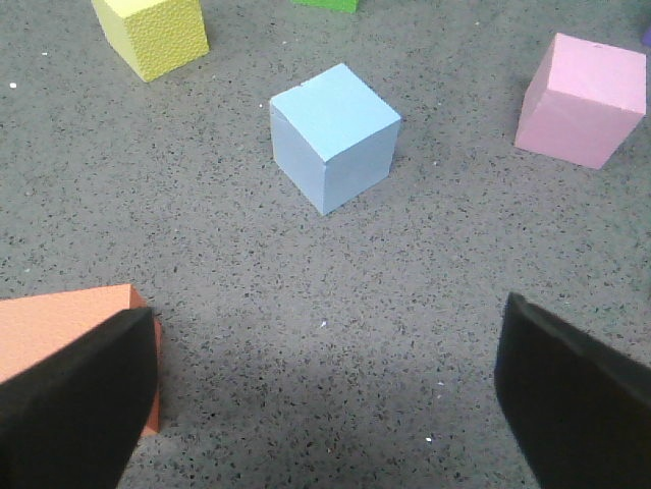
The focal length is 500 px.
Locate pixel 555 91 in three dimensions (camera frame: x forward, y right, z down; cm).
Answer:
(32.1, 14.9, -9.9)

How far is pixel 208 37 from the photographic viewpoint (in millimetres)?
421

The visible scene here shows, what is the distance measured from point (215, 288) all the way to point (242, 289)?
0.017 m

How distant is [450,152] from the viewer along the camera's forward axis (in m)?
0.369

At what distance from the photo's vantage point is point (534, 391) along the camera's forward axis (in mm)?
89

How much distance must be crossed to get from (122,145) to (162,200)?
59 millimetres

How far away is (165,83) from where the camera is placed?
393mm

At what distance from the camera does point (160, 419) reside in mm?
272

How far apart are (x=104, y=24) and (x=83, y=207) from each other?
0.514ft

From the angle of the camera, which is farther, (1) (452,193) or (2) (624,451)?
(1) (452,193)

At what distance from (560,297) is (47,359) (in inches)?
11.94

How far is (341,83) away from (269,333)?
16.3 centimetres

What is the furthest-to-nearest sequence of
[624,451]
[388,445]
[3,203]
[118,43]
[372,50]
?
1. [372,50]
2. [118,43]
3. [3,203]
4. [388,445]
5. [624,451]

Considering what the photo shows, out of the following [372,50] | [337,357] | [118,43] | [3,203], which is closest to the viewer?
[337,357]

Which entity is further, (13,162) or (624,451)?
(13,162)

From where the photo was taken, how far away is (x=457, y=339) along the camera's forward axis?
29.9 centimetres

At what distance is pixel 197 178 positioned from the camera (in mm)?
350

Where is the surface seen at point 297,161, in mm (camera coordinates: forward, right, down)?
(322, -18, -54)

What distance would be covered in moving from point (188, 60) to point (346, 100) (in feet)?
0.550

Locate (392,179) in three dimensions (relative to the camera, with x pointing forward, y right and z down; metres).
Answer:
(0.355, 0.048, -0.046)

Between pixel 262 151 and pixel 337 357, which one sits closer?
pixel 337 357

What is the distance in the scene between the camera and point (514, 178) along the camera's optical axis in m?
0.359

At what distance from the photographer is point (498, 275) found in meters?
0.320
